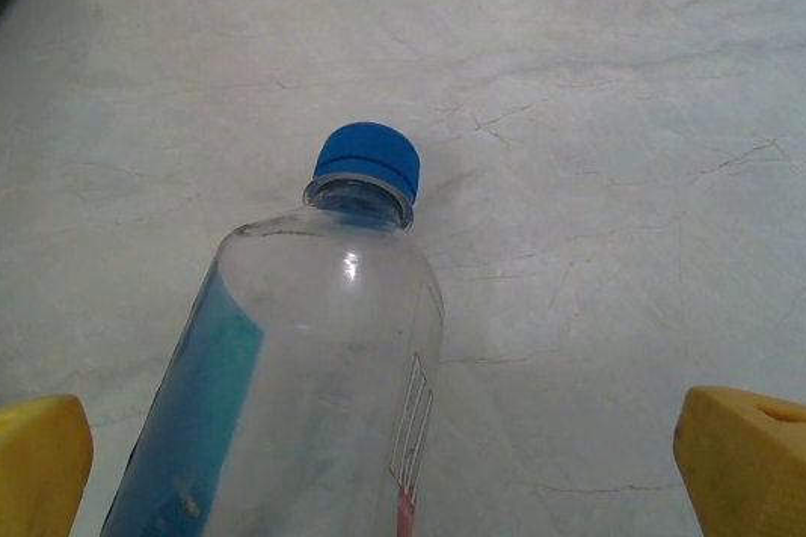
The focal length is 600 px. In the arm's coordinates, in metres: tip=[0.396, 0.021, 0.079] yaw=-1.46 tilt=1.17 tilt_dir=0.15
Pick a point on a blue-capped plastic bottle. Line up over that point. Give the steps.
Blue-capped plastic bottle: pixel (283, 439)
Spot straight below the gripper: (395, 471)
Offset right in the picture ~ -0.020 m
Offset up in the picture ~ 0.003 m
Picture right, in the arm's axes = (cos(yaw), sin(yaw)) = (cos(-1.46), sin(-1.46)) = (0.111, -0.994)
Picture up, in the arm's axes = (-sin(yaw), cos(yaw)) = (0.994, 0.111)
Move = offset right * picture right + offset up * picture up = -0.020 * (0.111, -0.994) + 0.003 * (0.994, 0.111) = (0.001, 0.020) m
Goal = tip + move = (0.396, 0.021) + (0.001, 0.020) = (0.397, 0.041) m
Distance to move = sqrt(0.001**2 + 0.020**2) = 0.02002 m
Lined up to begin with (within 0.02 m)? 0.02002 >= 0.02, so no
